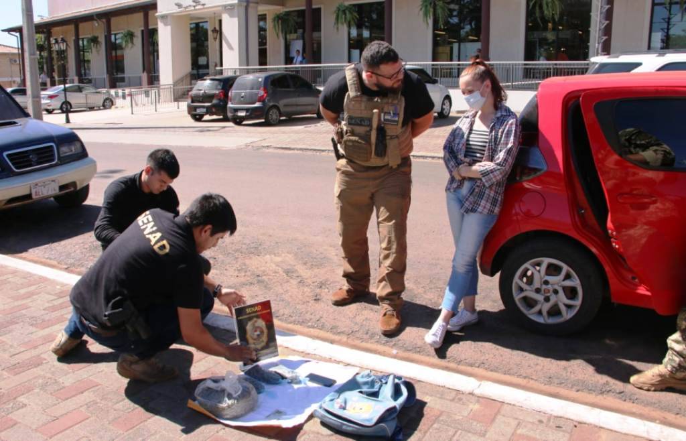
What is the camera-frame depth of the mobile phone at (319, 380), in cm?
359.2
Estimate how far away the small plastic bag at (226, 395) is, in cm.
332.6
